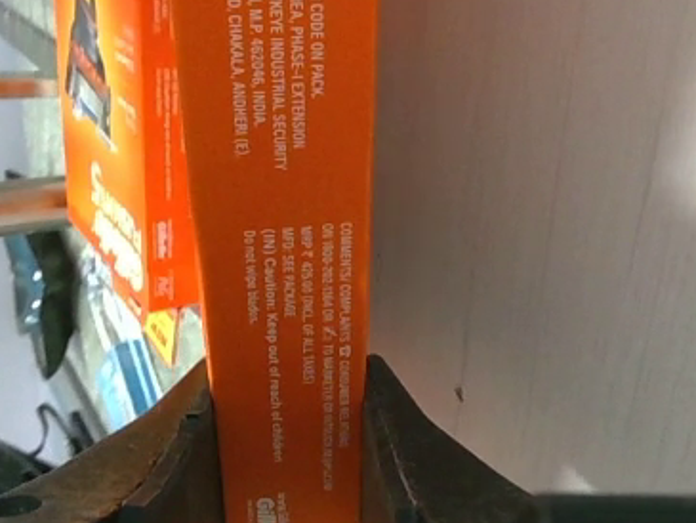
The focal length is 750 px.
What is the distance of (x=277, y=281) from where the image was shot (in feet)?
0.33

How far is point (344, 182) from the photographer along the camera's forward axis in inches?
3.82

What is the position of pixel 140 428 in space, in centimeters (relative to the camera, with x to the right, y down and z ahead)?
(-2.8, 2.3, 10.0)

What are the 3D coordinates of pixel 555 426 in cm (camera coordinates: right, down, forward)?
(3.8, 3.0, 13.9)

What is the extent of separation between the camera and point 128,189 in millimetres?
256

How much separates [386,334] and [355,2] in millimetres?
106

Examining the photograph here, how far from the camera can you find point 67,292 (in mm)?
746

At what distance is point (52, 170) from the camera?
2.459 ft

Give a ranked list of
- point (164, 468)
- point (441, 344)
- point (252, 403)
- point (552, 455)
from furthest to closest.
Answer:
point (441, 344)
point (552, 455)
point (252, 403)
point (164, 468)

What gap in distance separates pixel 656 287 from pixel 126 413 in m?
0.52

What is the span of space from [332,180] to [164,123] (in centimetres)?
15.0

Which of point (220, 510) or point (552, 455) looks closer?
point (220, 510)

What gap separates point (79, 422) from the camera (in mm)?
810

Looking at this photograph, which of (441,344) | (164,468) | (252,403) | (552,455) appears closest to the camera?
(164,468)

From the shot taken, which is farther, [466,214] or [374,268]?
[374,268]

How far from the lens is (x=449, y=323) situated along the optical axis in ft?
0.53

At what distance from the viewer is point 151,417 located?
4.11 inches

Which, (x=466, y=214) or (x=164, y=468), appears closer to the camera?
(x=164, y=468)

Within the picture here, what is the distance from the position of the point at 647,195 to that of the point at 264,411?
6.6cm

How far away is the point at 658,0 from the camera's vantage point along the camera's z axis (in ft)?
0.35

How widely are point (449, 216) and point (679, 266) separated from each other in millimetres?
53

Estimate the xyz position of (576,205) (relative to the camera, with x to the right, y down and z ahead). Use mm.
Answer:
(38, -9, 127)
